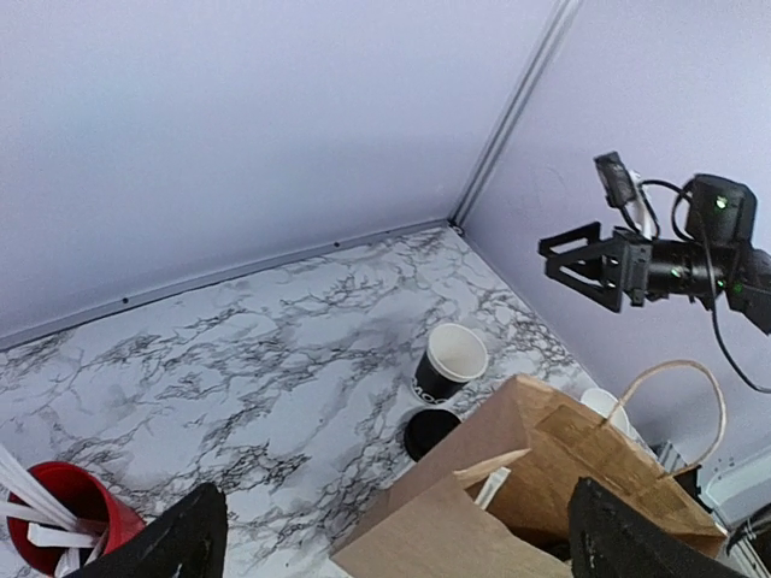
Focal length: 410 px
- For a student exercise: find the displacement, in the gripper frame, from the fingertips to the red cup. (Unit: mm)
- Getting the fingertips onto the red cup requires moving 304 mm to the left, 186 mm down and 109 mm forward.
